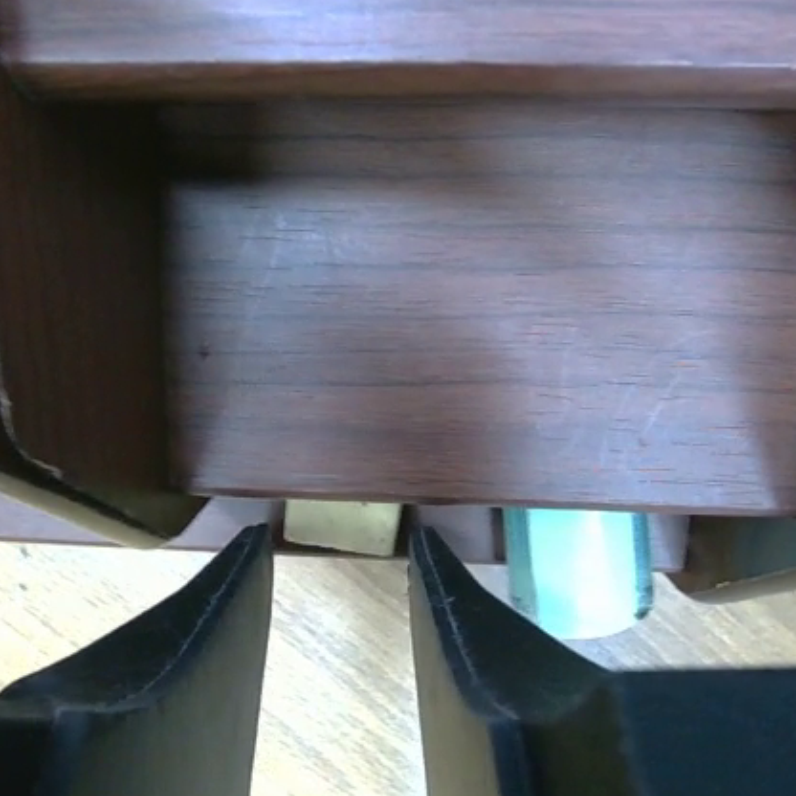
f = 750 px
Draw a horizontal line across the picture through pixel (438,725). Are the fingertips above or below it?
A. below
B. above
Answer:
B
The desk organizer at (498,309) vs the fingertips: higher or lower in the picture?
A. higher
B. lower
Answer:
A
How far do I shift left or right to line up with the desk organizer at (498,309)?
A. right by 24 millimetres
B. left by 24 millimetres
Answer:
A
